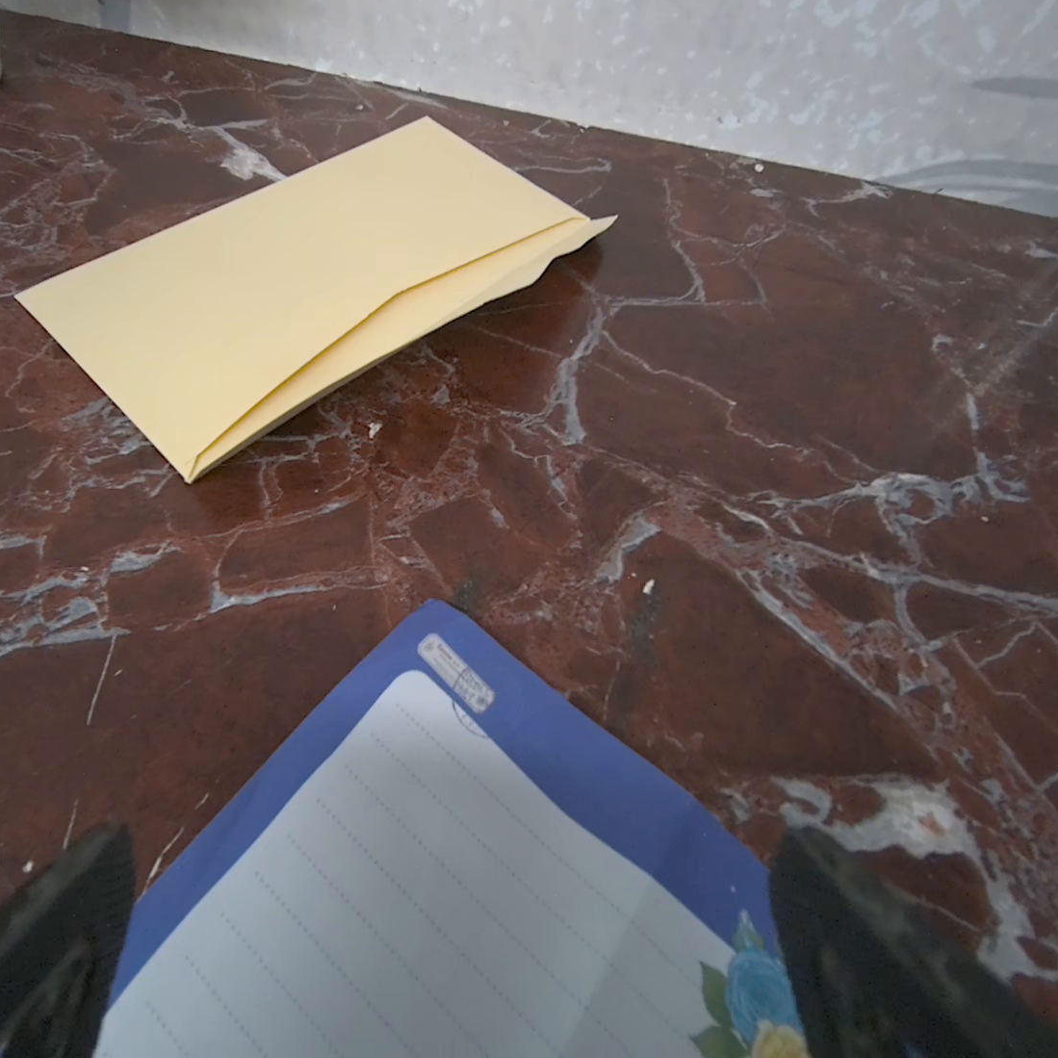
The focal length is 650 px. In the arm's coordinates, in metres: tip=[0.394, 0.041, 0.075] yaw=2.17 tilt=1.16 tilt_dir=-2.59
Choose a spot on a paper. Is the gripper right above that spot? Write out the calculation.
Paper: pixel (426, 895)
Spot straight below the gripper: (423, 925)
Offset right in the image ≈ 0.000 m
Offset up in the image ≈ 0.006 m
Image right, in the arm's axes = (cos(yaw), sin(yaw)) = (cos(2.17), sin(2.17)) = (-0.564, 0.826)
Image up, in the arm's axes = (-sin(yaw), cos(yaw)) = (-0.826, -0.564)
Move = offset right × image right + offset up × image up = 0.000 × (-0.564, 0.826) + 0.006 × (-0.826, -0.564) = (-0.005, -0.003) m
New position = tip + move = (0.394, 0.041) + (-0.005, -0.003) = (0.389, 0.038) m
Distance to move = √((-0.005)² + (-0.003)²) = 0.006 m
Lined up (within 0.02 m)? 0.006 < 0.02, so yes
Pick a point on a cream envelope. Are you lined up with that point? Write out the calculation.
Cream envelope: pixel (260, 301)
Spot straight below the gripper: (423, 925)
Offset right in the image ≈ -0.071 m
Offset up in the image ≈ 0.190 m
Image right, in the arm's axes = (cos(yaw), sin(yaw)) = (cos(2.17), sin(2.17)) = (-0.564, 0.826)
Image up, in the arm's axes = (-sin(yaw), cos(yaw)) = (-0.826, -0.564)
Move = offset right × image right + offset up × image up = -0.071 × (-0.564, 0.826) + 0.190 × (-0.826, -0.564) = (-0.117, -0.166) m
New position = tip + move = (0.394, 0.041) + (-0.117, -0.166) = (0.277, -0.125) m
Distance to move = √((-0.117)² + (-0.166)²) = 0.203 m
Lined up (within 0.02 m)? 0.203 ≥ 0.02, so no
